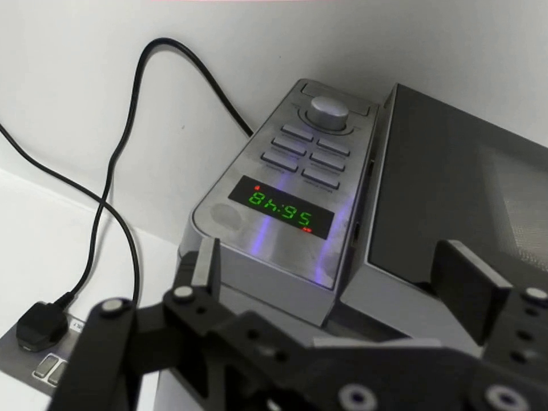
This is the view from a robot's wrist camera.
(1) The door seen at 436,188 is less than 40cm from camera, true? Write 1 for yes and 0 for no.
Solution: 1
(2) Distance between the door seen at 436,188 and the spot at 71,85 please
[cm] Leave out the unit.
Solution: 44.3
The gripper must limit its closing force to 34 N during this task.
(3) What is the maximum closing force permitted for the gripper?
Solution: The maximum permitted closing force is 34 N.
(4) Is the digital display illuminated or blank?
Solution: Illuminated
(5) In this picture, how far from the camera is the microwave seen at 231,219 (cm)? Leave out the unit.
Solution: 19.2
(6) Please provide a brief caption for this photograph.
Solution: Gripper facing a silver microwave
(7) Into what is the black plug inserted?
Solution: An electrical socket
